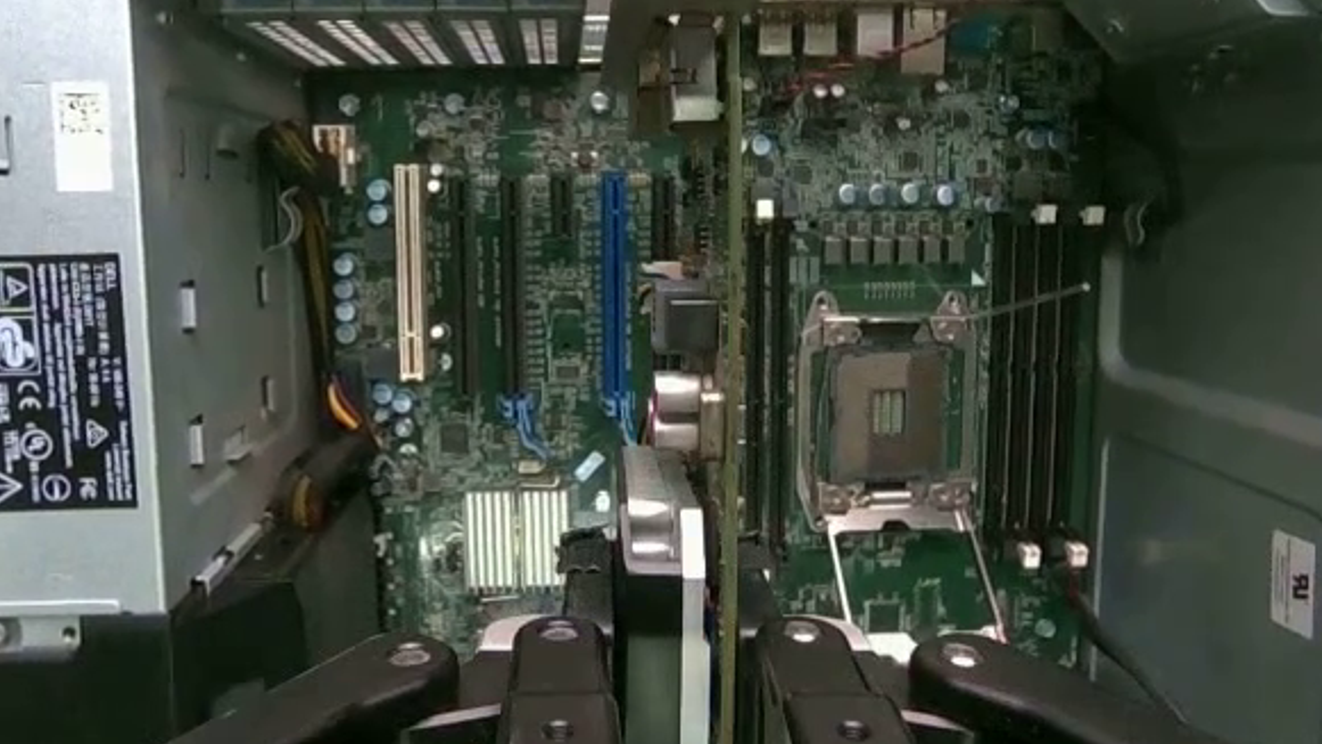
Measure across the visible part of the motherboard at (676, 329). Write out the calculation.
Actual span ≈ 31.7 cm
Endpoints: (335, 322), (1090, 339)
Apparent span = √((1090 - 335)² + (339 - 322)²) = 755 px
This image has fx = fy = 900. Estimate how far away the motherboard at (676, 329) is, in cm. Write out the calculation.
Distance = focal length × actual span / apparent span = 900 × 31.7 / 755 = 37.8 cm
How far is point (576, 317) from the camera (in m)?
0.369
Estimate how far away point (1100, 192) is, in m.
0.374
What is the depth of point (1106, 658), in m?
0.376
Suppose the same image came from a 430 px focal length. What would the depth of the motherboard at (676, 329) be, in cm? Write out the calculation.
Distance = focal length × actual span / apparent span = 430 × 31.7 / 755 = 18.1 cm
